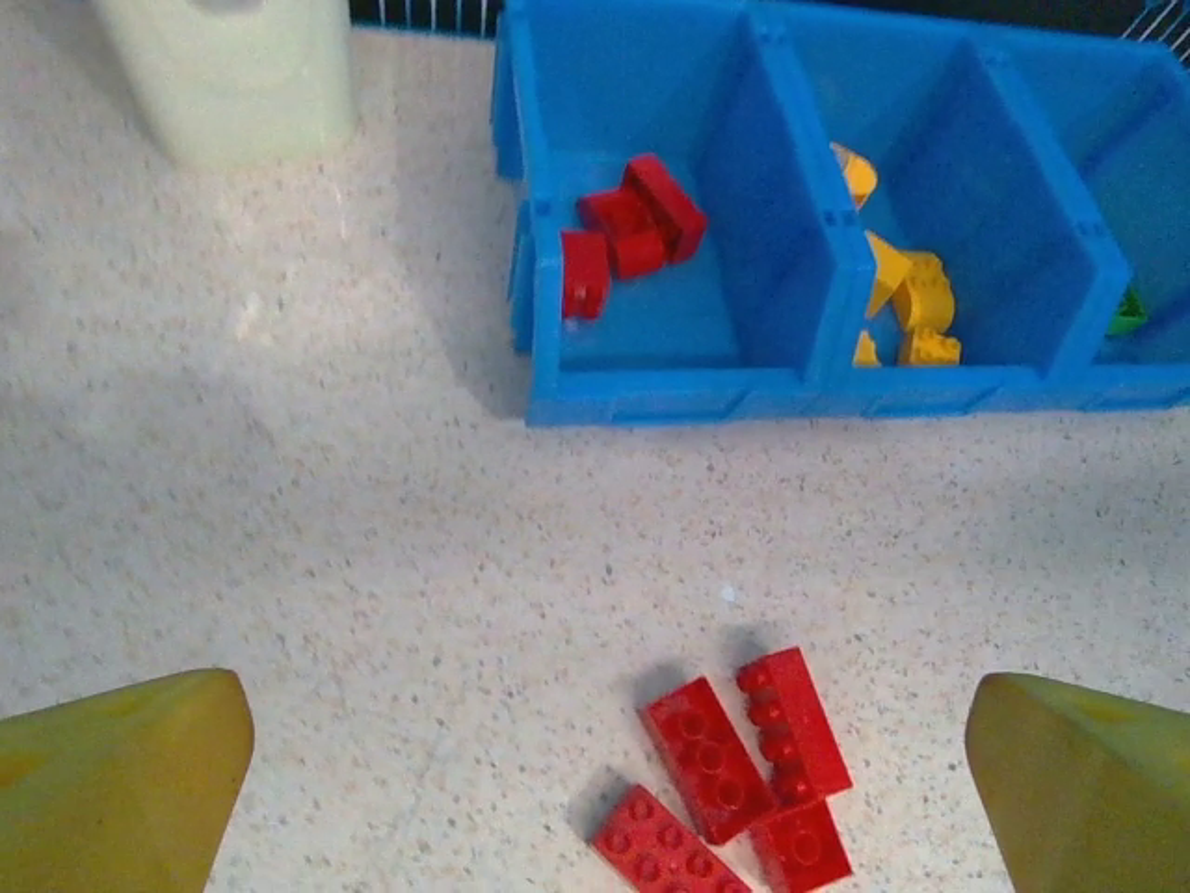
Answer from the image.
From the camera's view, is the claim 'the beige bottle near <242, 82> is not left of the yellow brick near <923, 348>' mistaken?
yes
If a loop walks image rows from top to bottom, which of the yellow brick near <923, 348> or the long red lego near <800, 745> does it hit last?
the long red lego
To slide the long red lego near <800, 745> toward the beige bottle near <242, 82>, which way do I push it, left or right, from the camera's view?
left
Hit the yellow brick near <923, 348> sideways toward the farthest side edge of the frame. Which way is that, right or left?
left
